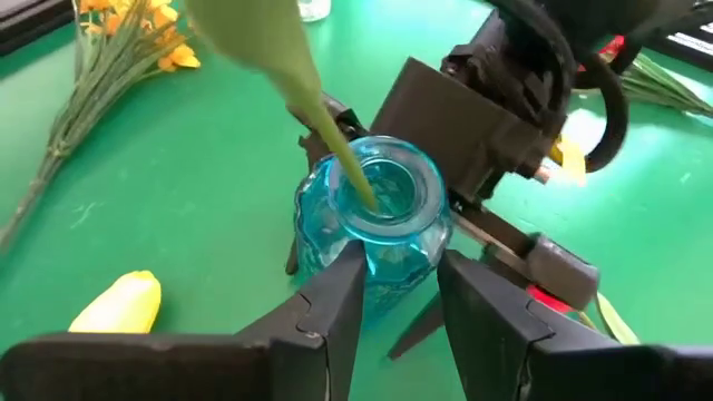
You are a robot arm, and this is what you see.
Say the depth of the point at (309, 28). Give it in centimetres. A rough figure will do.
33 cm from the camera.
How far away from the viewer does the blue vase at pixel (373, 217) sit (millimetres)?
Its depth is about 108 mm.
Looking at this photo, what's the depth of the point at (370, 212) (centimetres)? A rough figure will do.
About 11 cm.
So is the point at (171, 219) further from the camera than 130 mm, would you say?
Yes.
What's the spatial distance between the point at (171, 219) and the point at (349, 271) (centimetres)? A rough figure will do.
~17 cm
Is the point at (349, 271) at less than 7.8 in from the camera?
Yes.
